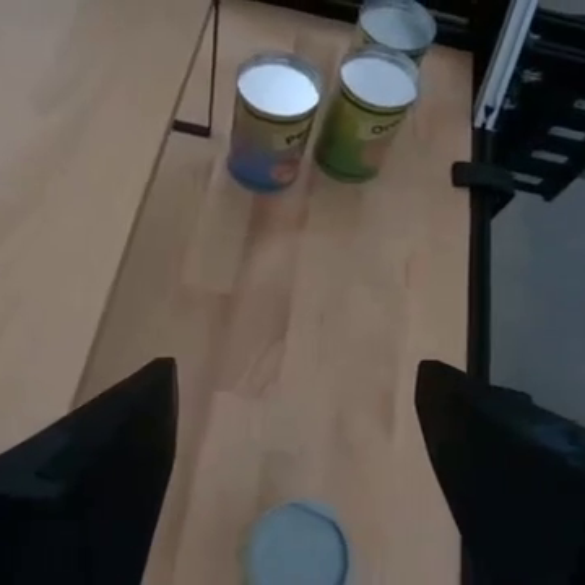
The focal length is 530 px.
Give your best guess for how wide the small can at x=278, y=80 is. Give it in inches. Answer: about 2.4 inches
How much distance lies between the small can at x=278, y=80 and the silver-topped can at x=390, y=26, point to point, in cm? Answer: about 12.6 centimeters
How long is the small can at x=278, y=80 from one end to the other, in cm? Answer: about 11.1 centimeters
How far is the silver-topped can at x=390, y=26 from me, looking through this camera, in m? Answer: about 0.450 meters
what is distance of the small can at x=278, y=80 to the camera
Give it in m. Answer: about 0.406 meters
